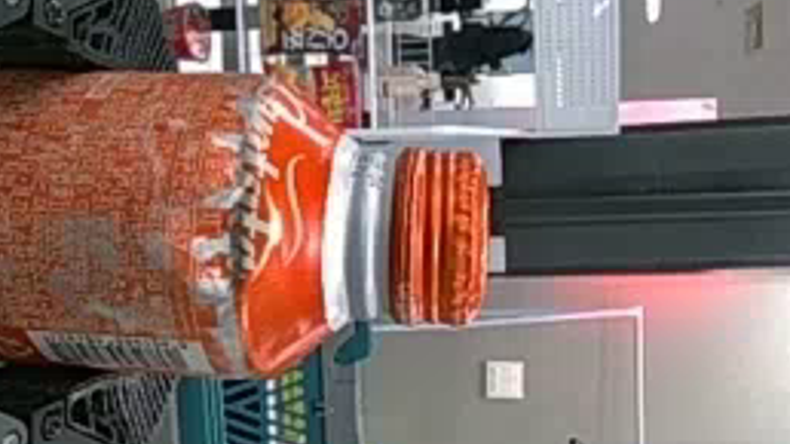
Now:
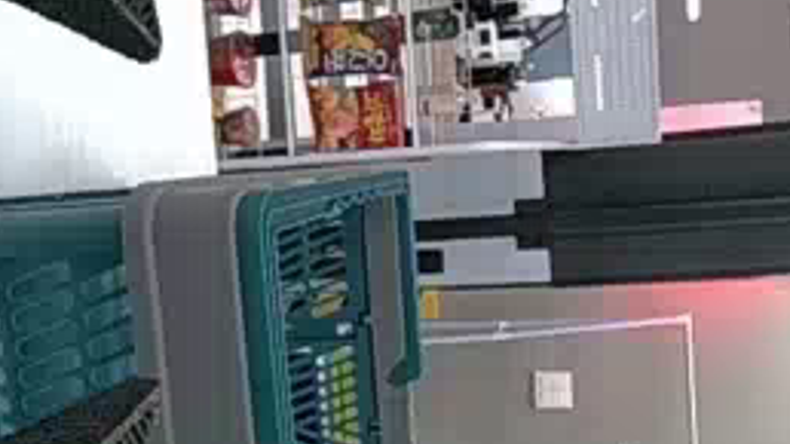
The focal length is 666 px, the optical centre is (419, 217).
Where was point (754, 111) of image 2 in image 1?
[710, 108]
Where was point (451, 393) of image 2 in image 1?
[403, 381]
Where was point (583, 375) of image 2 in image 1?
[534, 365]
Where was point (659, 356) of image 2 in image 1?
[608, 348]
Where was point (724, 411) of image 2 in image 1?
[670, 403]
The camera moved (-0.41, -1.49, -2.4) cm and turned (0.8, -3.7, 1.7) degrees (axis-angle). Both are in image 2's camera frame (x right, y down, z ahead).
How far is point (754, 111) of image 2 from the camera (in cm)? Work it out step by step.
Match in image 1: (710, 108)
Lens distortion: small
Corrected for the turn = (710, 108) rotated by (-0.8, 3.7, -1.7) degrees = (759, 105)
Parallax in y = 105 - 111 = -6 px, too small to triangulate
Depth by eye ≈ 203.2 cm
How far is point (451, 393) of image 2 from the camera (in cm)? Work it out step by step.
Match in image 1: (403, 381)
Lens distortion: small
Corrected for the turn = (403, 381) rotated by (-0.8, 3.7, -1.7) degrees = (451, 391)
Parallax in y = 391 - 393 = -2 px, too small to triangulate
Depth by eye ≈ 233.6 cm
